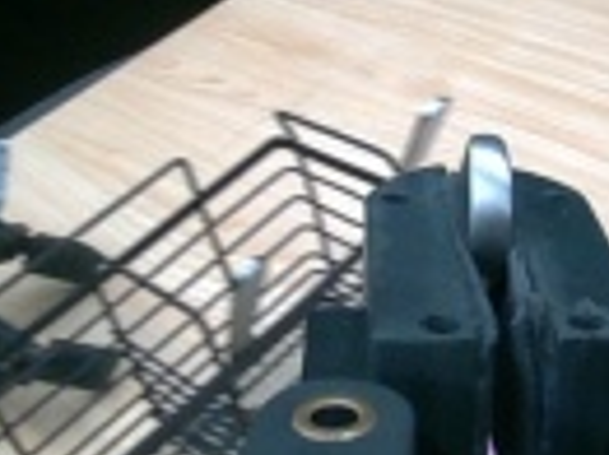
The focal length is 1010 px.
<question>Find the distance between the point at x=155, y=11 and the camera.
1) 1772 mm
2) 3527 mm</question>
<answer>1) 1772 mm</answer>
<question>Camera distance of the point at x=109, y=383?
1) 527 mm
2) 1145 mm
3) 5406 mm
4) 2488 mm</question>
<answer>1) 527 mm</answer>
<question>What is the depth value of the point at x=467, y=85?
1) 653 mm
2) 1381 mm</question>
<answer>1) 653 mm</answer>
